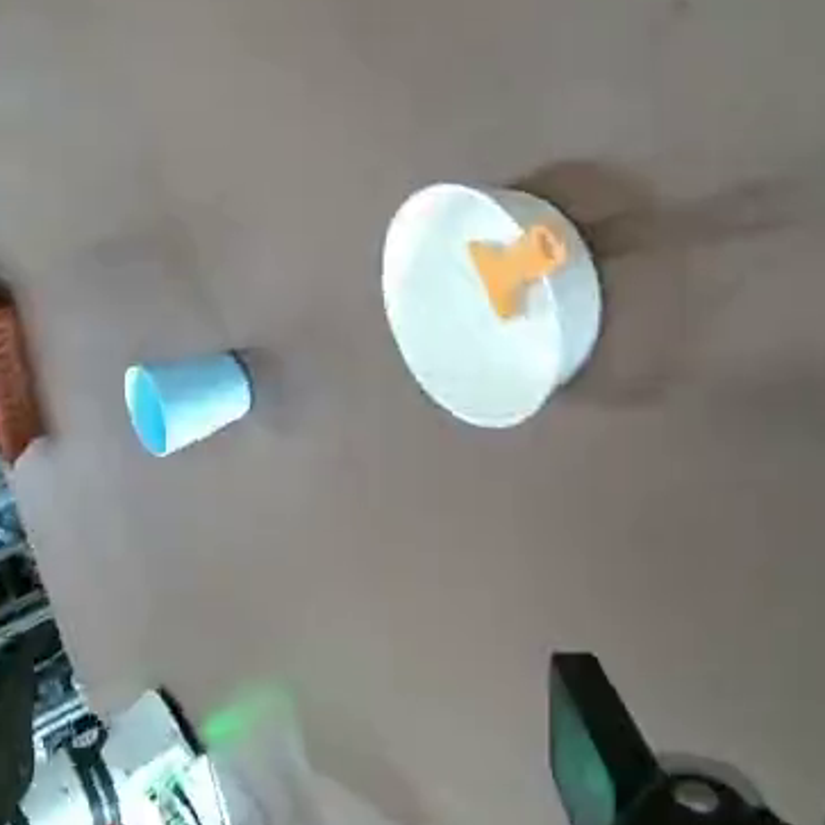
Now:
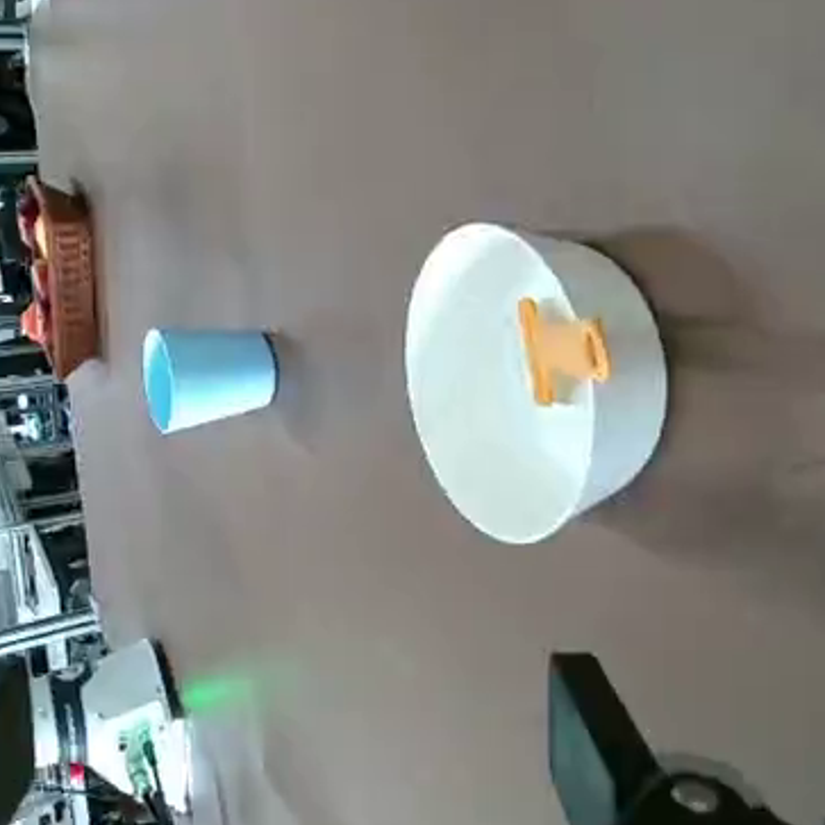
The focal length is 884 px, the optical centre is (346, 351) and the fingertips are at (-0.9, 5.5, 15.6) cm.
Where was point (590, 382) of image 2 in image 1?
[546, 277]
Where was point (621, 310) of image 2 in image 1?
[555, 221]
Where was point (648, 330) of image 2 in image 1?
[576, 236]
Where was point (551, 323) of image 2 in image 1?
[499, 252]
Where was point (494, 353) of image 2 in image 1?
[456, 291]
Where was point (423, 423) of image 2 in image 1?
[412, 357]
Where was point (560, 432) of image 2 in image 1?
[523, 337]
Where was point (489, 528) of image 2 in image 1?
[486, 420]
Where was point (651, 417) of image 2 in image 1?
[591, 305]
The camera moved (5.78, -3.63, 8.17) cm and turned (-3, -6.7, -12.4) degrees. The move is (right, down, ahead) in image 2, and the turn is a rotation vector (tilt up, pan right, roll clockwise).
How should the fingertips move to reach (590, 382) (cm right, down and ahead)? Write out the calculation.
In image 1: (546, 277)
Lens distortion: small
Corrected for the turn = (546, 277) rotated by (3, 6.7, 12.4) degrees = (676, 285)
Disparity in y = 285 - 382 = -97 px
Pixels from centre = 285 - 351 = -66 px
Depth = (focal length × move down - pixels from centre × move ahead) / disparity = (884 × (-3.63) - (-66) × 8.17) / (-97) = (-3208.92 - (-539.22)) / (-97) = -2669.7 / (-97) = 27.5 cm
Right of the camera = (x - centre x) × depth / focal length = (590 - 346) × 27.5 / 884 = 7.6 cm
Down from the camera = (y - centre y) × depth / focal length = (382 - 351) × 27.5 / 884 = 1.0 cm
Offset = (right, down, depth) - fingertips = (7.6, 1.0, 27.5) - (-0.9, 5.5, 15.6) = (8.5, -4.5, 11.9) cm
Would closing now pinch that exact spot? no
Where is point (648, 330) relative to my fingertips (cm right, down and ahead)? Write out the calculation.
In image 1: (576, 236)
Lens distortion: small
Corrected for the turn = (576, 236) rotated by (3, 6.7, 12.4) degrees = (717, 250)
Disparity in y = 250 - 330 = -80 px
Pixels from centre = 250 - 351 = -101 px
Depth = (focal length × move down - pixels from centre × move ahead) / disparity = (884 × (-3.63) - (-101) × 8.17) / (-80) = (-3208.92 - (-825.17)) / (-80) = -2383.75 / (-80) = 29.8 cm
Right of the camera = (x - centre x) × depth / focal length = (648 - 346) × 29.8 / 884 = 10.2 cm
Down from the camera = (y - centre y) × depth / focal length = (330 - 351) × 29.8 / 884 = -0.7 cm
Offset = (right, down, depth) - fingertips = (10.2, -0.7, 29.8) - (-0.9, 5.5, 15.6) = (11.1, -6.2, 14.2) cm
Would closing now pinch that exact spot? no
